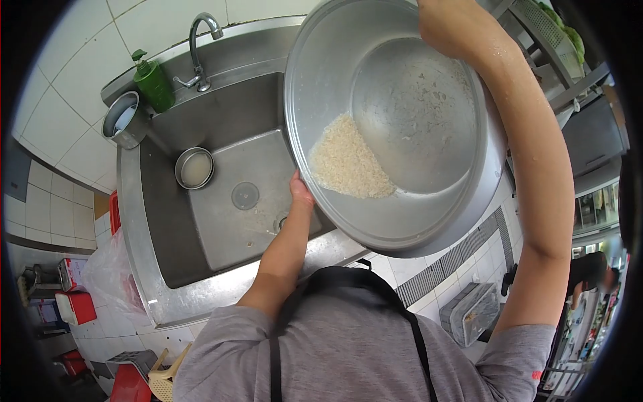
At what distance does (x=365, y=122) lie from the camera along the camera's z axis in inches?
18.75

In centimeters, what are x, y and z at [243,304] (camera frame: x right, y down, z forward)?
(-10.6, 13.9, 24.1)

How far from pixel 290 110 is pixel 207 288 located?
1.535 ft

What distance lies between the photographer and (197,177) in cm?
72.0

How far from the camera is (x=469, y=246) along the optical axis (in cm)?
158.1

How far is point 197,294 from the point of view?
39.3 centimetres

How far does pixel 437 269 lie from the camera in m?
1.438

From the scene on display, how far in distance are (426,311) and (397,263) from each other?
0.531 m

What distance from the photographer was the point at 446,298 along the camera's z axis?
4.537 feet

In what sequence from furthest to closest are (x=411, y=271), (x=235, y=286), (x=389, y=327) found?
(x=411, y=271)
(x=235, y=286)
(x=389, y=327)

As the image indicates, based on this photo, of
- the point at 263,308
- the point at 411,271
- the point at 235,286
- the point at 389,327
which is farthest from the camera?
the point at 411,271

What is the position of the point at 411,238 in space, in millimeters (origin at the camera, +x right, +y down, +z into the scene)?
(130, 53, 278)

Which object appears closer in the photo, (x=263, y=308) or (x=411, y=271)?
(x=263, y=308)

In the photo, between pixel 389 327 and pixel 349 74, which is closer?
pixel 389 327

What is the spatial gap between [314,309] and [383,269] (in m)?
1.272

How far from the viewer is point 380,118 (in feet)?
1.394

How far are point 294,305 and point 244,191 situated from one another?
681 millimetres

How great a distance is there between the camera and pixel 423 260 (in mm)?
1431

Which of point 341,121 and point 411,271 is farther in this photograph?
point 411,271

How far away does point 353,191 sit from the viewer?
477 millimetres

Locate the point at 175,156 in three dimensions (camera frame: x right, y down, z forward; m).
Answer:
(-0.589, -0.183, 0.659)

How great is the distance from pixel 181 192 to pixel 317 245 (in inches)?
25.34

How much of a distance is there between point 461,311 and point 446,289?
0.313 meters
